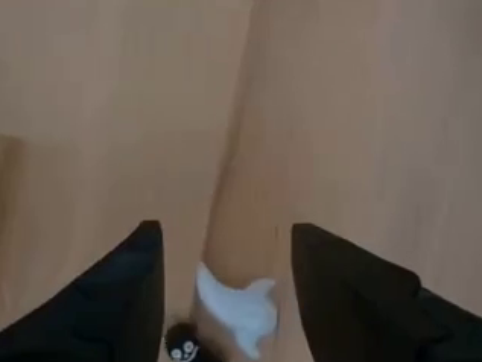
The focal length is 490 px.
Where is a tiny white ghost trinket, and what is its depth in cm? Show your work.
Position in the image: (239, 315)
Opposite edges: (201, 305), (278, 322)
Span in the image = sqrt((278 - 201)**2 + (322 - 305)**2) = 79 px
Actual span ~ 2.8 cm
Distance from the camera = focal length * actual span / span in the image = 490 * 2.8 / 79 = 17.4 cm
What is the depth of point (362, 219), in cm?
17.5
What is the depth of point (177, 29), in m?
0.176
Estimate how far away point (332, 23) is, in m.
0.175
